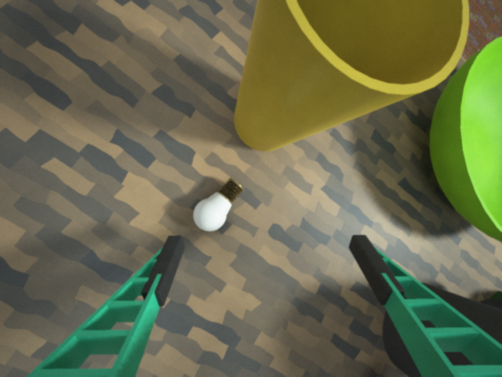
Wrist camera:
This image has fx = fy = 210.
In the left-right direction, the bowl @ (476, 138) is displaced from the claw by 9.4 inches to the right.
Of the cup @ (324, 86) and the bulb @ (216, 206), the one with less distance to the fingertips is the bulb.
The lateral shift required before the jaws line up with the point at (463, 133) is 5.9 inches to the right.
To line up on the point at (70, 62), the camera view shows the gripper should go up.
